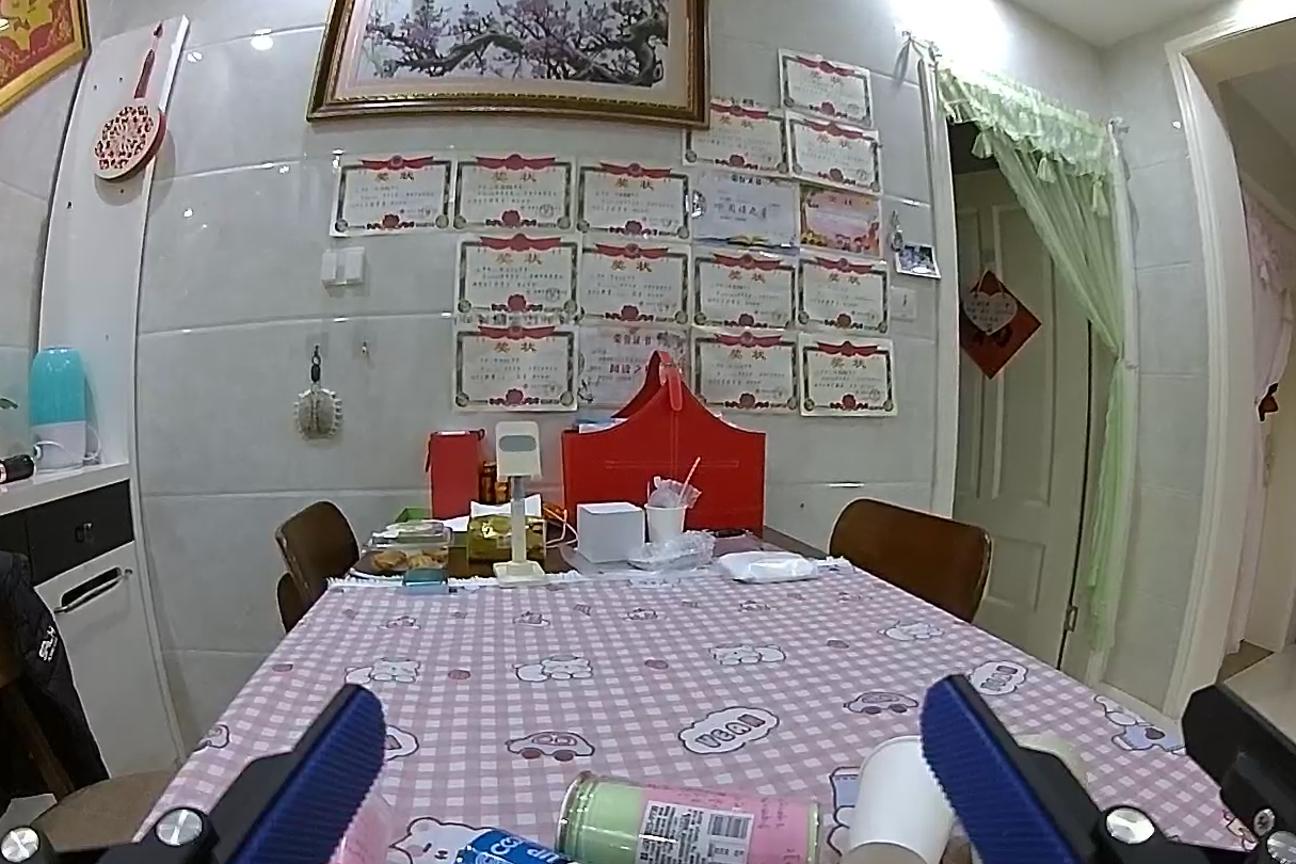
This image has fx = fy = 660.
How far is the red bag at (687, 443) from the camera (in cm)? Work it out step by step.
Actual size ≈ 42.5 cm
Edge pixels: (561, 437), (765, 448)
Apparent size = √((765 - 561)² + (448 - 437)²) = 204 px
Distance from the camera = focal length × actual size / apparent size = 660 × 42.5 / 204 = 137.5 cm
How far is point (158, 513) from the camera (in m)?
1.286
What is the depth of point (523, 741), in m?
0.505
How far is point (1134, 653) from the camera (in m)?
1.910
